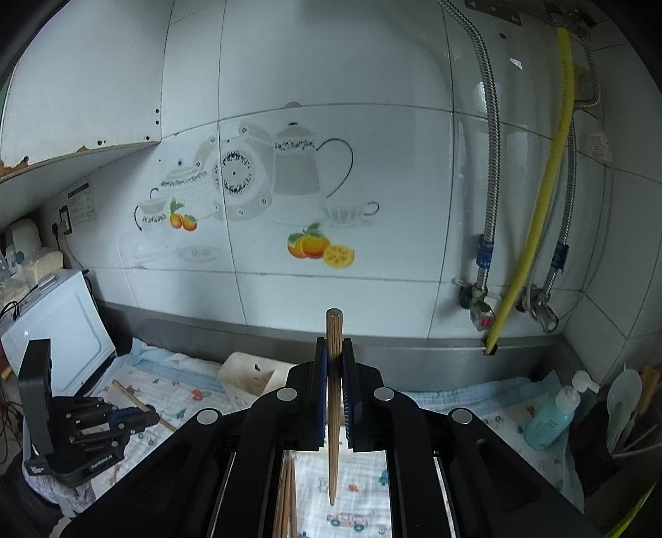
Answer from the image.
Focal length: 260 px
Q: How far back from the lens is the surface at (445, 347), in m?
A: 0.388
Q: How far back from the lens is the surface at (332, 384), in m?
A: 0.114
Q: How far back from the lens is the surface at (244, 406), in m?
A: 0.314
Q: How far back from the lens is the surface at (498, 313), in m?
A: 0.362
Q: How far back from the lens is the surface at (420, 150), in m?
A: 0.284
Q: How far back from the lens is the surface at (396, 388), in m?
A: 0.441
